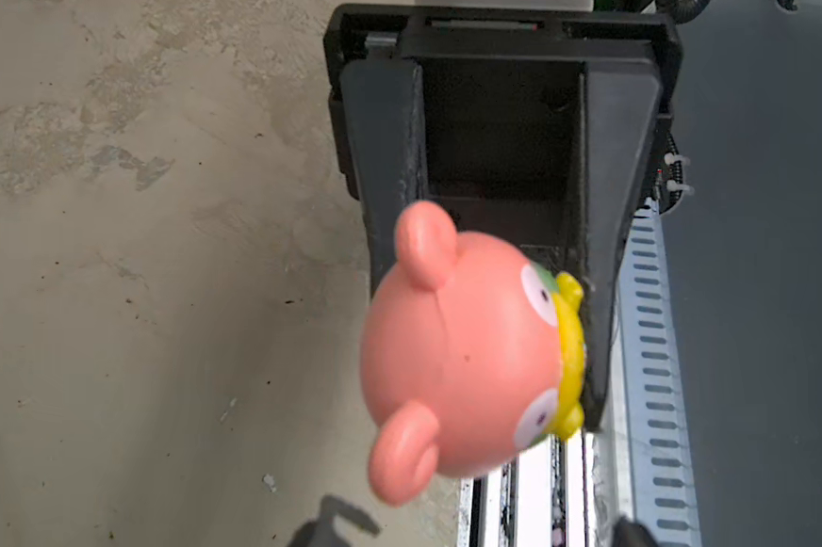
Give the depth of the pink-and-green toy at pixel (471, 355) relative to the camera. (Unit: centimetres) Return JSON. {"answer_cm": 10.3}
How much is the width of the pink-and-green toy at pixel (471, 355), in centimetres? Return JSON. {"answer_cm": 3.4}
